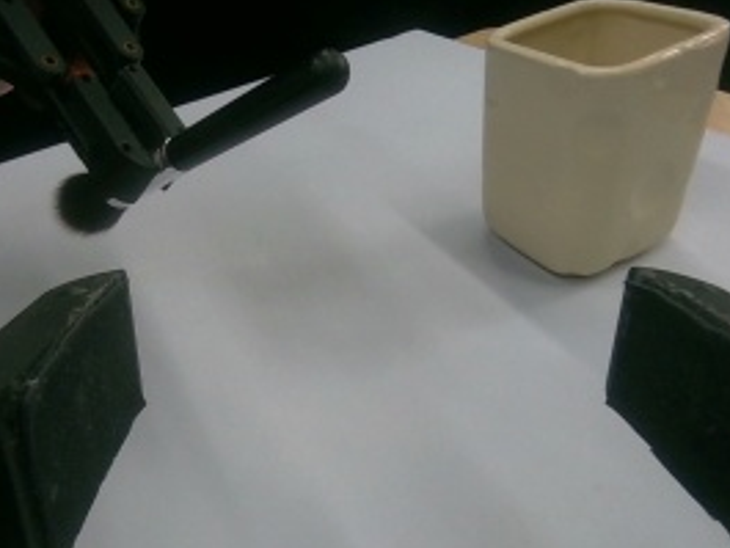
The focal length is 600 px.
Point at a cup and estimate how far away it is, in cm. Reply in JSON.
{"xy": [607, 130], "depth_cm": 24.5}
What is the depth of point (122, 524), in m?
0.235
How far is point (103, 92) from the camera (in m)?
0.200
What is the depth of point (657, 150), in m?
0.260
